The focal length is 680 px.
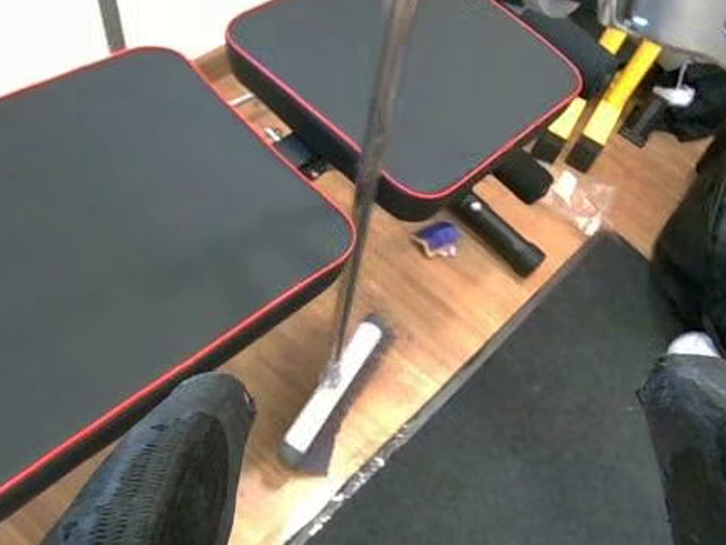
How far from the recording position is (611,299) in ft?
3.776

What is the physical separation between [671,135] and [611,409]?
70.0 cm

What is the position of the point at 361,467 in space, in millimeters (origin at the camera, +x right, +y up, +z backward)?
(-1, -265, -922)

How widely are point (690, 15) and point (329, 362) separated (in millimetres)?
645

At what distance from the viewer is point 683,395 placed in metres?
0.090

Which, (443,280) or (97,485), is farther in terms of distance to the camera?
(443,280)

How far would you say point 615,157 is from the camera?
1.344m

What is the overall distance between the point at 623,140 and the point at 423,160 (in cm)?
92.8

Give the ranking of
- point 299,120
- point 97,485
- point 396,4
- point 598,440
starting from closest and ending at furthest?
point 97,485 → point 396,4 → point 299,120 → point 598,440

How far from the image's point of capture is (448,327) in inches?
41.52

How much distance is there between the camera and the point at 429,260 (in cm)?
111.0

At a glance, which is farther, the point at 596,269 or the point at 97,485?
the point at 596,269

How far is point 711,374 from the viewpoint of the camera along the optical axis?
0.092 meters

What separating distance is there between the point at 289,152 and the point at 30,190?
0.721 ft

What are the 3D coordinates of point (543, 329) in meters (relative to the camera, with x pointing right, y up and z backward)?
(0.293, -0.092, -1.087)

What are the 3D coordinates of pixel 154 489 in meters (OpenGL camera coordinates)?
(-0.022, -0.023, -0.074)

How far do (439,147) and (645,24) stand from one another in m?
0.344

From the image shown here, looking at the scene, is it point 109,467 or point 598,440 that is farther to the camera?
point 598,440

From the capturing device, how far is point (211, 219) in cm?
55.5

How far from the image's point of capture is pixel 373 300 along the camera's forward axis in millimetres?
1050

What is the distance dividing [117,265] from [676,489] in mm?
483

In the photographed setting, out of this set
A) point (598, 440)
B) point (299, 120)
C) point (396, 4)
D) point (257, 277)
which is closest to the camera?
point (396, 4)

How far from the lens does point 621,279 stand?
117.8 centimetres
